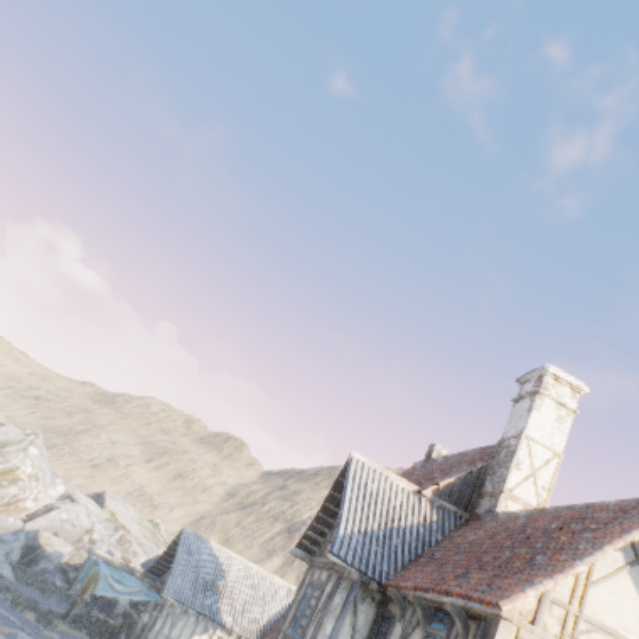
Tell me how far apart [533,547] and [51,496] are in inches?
1413

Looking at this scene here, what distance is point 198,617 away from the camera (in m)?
23.7

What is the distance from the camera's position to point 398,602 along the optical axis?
10.8 metres

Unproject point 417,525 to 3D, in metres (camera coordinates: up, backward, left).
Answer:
(-5.54, -13.93, -2.59)

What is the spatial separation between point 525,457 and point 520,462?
226 mm

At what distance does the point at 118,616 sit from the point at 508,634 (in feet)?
98.1

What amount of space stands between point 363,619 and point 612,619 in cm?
529

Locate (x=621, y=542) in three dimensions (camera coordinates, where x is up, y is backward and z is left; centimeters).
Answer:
(-343, -804, -458)

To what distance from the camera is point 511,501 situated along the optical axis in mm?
14118

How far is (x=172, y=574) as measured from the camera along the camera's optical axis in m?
24.2

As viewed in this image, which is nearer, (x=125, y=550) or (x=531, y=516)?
(x=531, y=516)

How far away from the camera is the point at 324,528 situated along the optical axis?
1552cm

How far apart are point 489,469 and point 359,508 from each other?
4506 millimetres

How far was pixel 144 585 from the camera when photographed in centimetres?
2506

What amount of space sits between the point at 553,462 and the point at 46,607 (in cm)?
2486

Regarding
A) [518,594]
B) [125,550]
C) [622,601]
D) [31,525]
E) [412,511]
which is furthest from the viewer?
[125,550]

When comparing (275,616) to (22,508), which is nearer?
(275,616)

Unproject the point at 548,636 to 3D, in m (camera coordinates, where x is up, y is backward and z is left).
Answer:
(-4.95, -8.02, -3.55)

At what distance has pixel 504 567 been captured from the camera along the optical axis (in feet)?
29.6

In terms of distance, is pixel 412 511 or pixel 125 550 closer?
pixel 412 511

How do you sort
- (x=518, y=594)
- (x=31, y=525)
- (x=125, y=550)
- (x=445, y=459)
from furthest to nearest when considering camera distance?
1. (x=125, y=550)
2. (x=31, y=525)
3. (x=445, y=459)
4. (x=518, y=594)

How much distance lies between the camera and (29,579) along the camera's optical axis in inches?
1130

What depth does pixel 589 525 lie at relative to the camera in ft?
30.9
